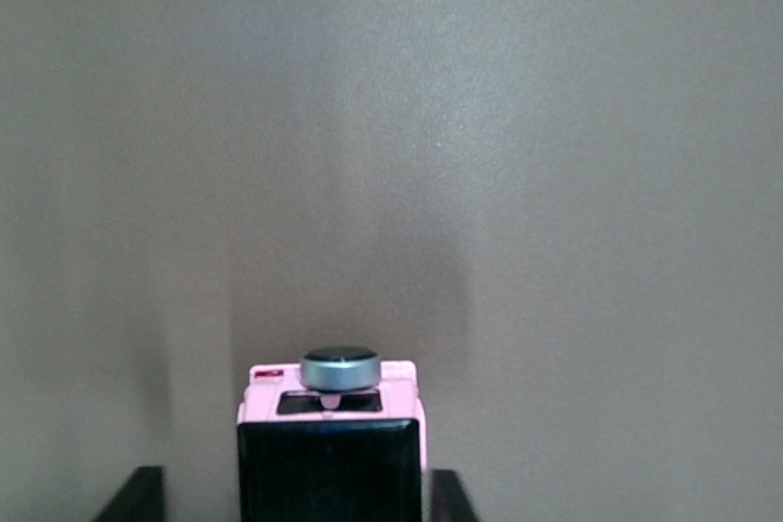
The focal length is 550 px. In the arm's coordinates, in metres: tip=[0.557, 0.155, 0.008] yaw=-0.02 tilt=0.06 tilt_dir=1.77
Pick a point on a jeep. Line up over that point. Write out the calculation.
Jeep: pixel (331, 491)
Spot straight below the gripper: (301, 488)
Gap right in the picture ≈ 0.010 m
Gap up in the picture ≈ 0.016 m
Picture right, in the arm's axes = (cos(yaw), sin(yaw)) = (cos(-0.02), sin(-0.02)) = (1.000, -0.020)
Picture up, in the arm's axes = (-sin(yaw), cos(yaw)) = (0.020, 1.000)
Move = gap right × picture right + gap up × picture up = 0.010 × (1.000, -0.020) + 0.016 × (0.020, 1.000) = (0.010, 0.016) m
New position = tip + move = (0.557, 0.155) + (0.010, 0.016) = (0.567, 0.171) m
Distance to move = √(0.010² + 0.016²) = 0.019 m
Lined up before moving (within 0.02 m)? 0.019 < 0.02, so yes
